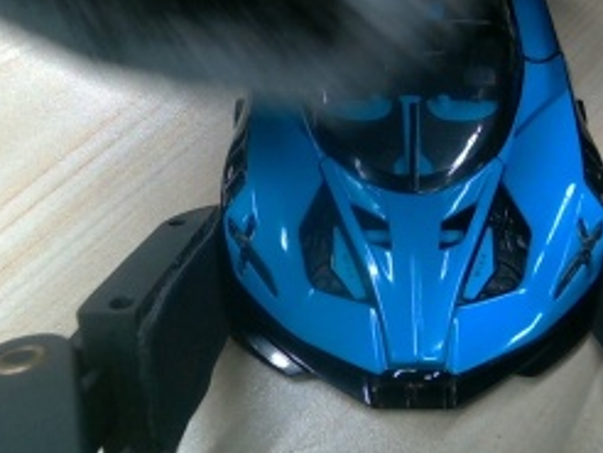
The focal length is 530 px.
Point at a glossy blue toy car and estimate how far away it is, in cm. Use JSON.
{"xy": [415, 194], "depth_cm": 8.5}
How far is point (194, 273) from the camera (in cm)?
7.7
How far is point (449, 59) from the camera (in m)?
0.093
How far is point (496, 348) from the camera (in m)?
0.079
